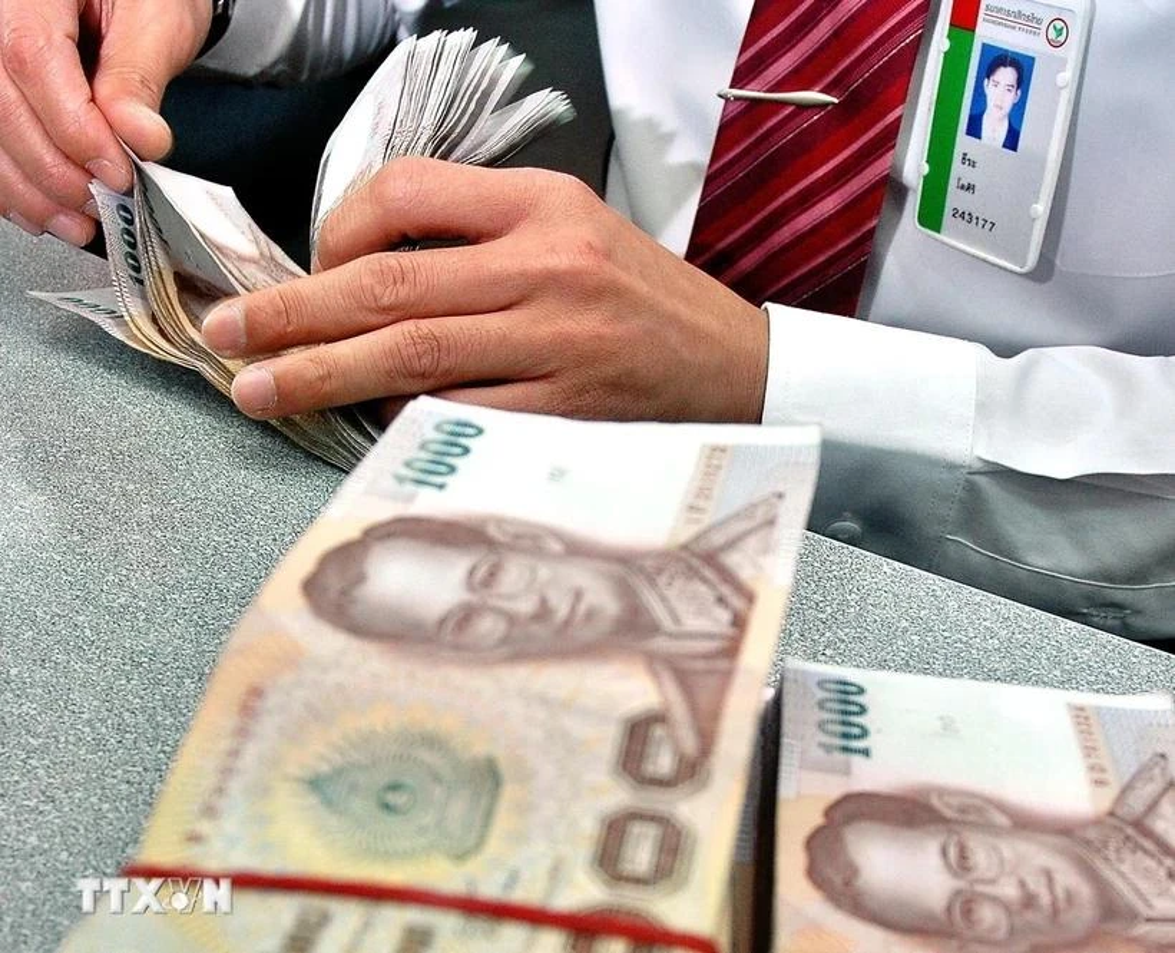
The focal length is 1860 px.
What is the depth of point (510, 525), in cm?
37.1
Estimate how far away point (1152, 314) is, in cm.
54.2
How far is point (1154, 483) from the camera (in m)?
0.507
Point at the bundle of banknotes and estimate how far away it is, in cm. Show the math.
Pixel: (237, 258)
Endpoints: (116, 336), (525, 60)
Apparent size = sqrt((525 - 116)^2 + (336 - 60)^2) = 493 px
Real size ≈ 12.9 cm
Depth = focal length * real size / apparent size = 1860 * 12.9 / 493 = 48.7 cm
